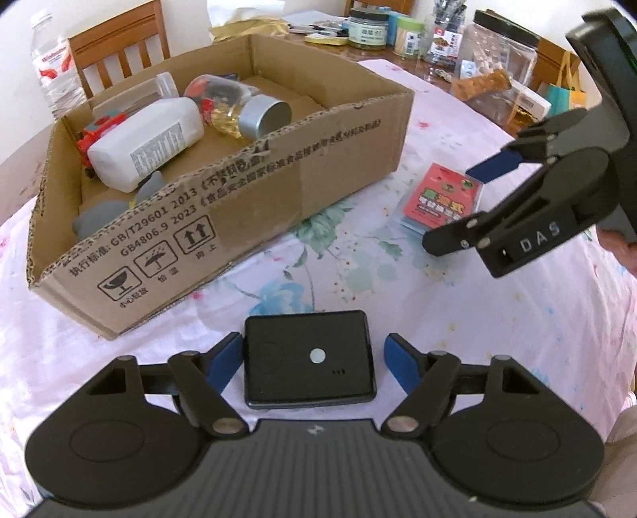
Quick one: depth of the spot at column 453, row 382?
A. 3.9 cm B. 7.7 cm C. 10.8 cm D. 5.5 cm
B.
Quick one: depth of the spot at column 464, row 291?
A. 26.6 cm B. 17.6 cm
B.
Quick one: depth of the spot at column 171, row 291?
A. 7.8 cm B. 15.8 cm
B.
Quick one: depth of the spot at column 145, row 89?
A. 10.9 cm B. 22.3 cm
B.
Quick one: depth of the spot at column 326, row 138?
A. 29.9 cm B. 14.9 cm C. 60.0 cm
B.
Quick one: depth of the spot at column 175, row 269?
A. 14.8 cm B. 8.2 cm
A.
